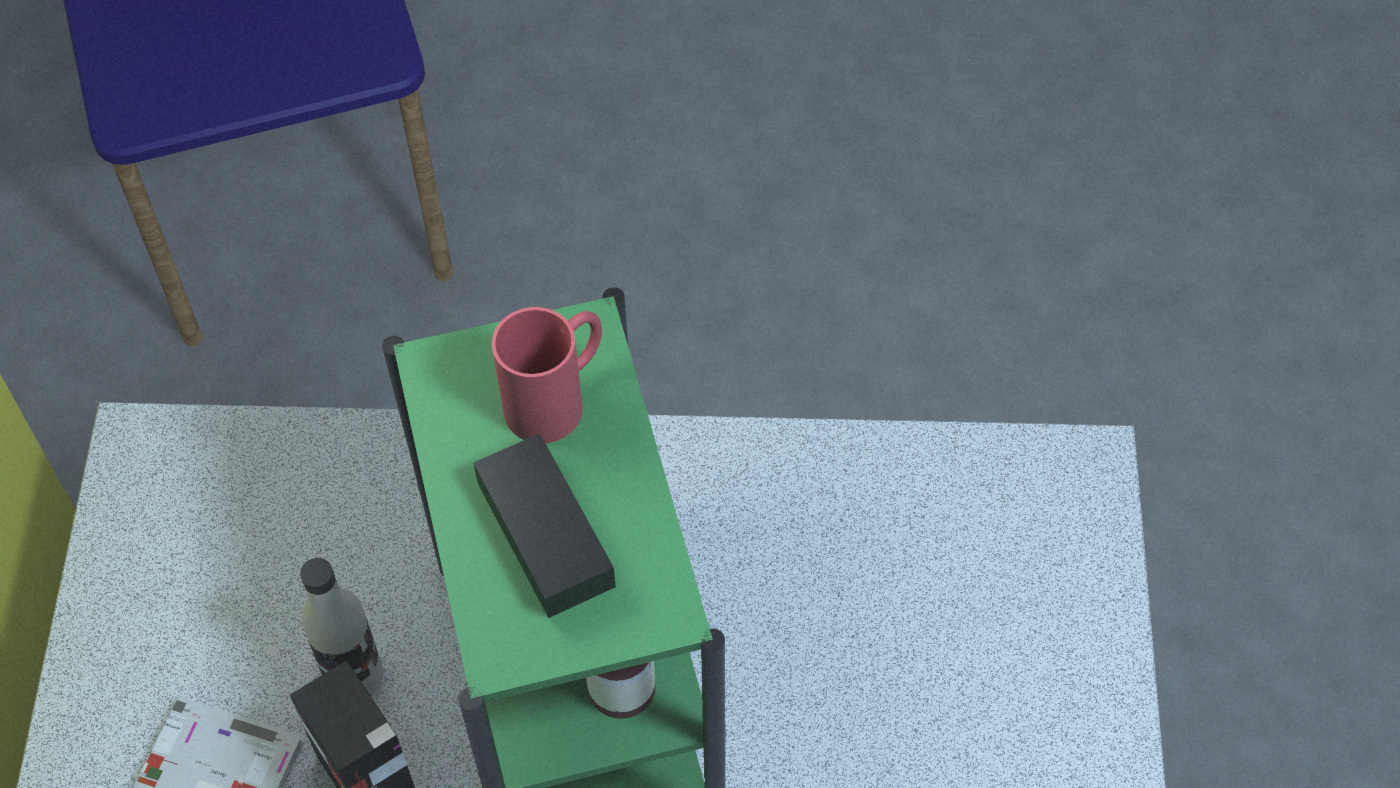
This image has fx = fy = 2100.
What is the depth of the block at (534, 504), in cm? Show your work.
Physical size ≈ 14.8 cm
Opposite edges: (505, 448), (585, 600)
Apparent size = sqrt((585 - 505)^2 + (600 - 448)^2) = 172 px
Depth = focal length * physical size / apparent size = 2100 * 14.8 / 172 = 180.7 cm
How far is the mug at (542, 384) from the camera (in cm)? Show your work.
Physical size ≈ 10.6 cm
Opposite edges: (539, 432), (549, 309)
Apparent size = sqrt((549 - 539)^2 + (432 - 309)^2) = 123 px
Depth = focal length * physical size / apparent size = 2100 * 10.6 / 123 = 181.0 cm
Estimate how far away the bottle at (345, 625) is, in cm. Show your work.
Physical size ≈ 5.8 cm
Opposite edges: (307, 638), (366, 618)
Apparent size = sqrt((366 - 307)^2 + (638 - 618)^2) = 62 px
Depth = focal length * physical size / apparent size = 2100 * 5.8 / 62 = 196.5 cm
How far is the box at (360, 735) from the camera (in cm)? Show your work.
Physical size ≈ 7.2 cm
Opposite edges: (319, 760), (386, 720)
Apparent size = sqrt((386 - 319)^2 + (760 - 720)^2) = 78 px
Depth = focal length * physical size / apparent size = 2100 * 7.2 / 78 = 193.8 cm
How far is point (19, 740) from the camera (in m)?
2.387
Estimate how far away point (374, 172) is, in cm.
325.6
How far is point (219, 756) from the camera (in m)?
2.087
